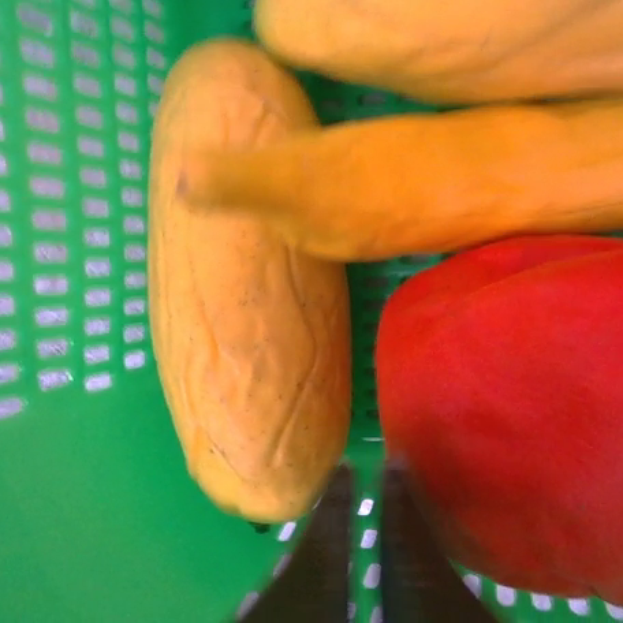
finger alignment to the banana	right 1.0 inches, up 1.8 inches
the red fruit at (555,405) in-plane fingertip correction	right 1.3 inches, up 0.5 inches
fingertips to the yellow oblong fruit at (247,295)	1.9 inches
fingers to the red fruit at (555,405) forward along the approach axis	0.3 inches
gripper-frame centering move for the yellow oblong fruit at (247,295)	left 1.0 inches, up 0.8 inches
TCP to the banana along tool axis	1.6 inches
